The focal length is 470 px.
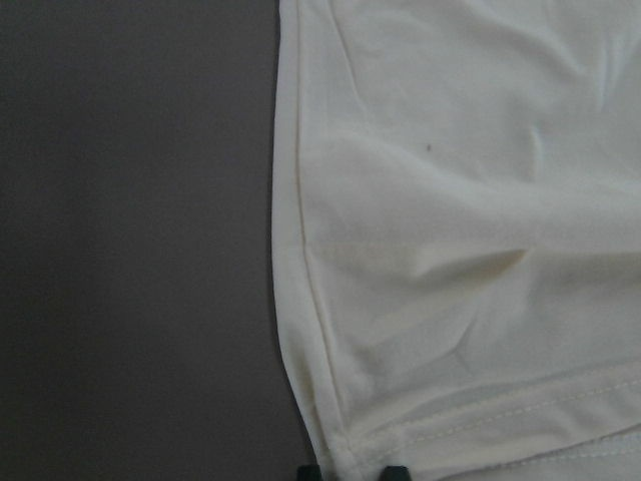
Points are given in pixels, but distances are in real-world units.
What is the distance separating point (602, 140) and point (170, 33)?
0.17 m

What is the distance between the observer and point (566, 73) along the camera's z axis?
0.18 metres

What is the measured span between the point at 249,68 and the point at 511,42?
0.10 meters

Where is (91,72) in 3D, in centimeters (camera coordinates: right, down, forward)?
(-8.4, -6.2, 16.9)

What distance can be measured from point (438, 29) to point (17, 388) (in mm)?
198

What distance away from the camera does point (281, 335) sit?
0.531ft

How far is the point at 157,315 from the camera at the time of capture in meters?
0.16

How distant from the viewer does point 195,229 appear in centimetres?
16.5

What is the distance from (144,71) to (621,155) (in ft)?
0.60

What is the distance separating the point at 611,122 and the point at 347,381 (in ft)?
0.46

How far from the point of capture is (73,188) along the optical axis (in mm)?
164

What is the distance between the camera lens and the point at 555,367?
0.17 meters

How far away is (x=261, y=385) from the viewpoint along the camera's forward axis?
16.0cm

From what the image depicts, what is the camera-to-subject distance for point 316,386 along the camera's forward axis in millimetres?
160

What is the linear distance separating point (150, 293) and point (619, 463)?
0.592 ft

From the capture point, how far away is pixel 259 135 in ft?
0.56

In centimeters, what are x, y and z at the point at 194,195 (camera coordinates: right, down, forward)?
(-4.5, -1.7, 16.7)

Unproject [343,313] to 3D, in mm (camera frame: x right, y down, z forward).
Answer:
(8, 25, 165)

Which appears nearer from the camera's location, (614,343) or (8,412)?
(8,412)
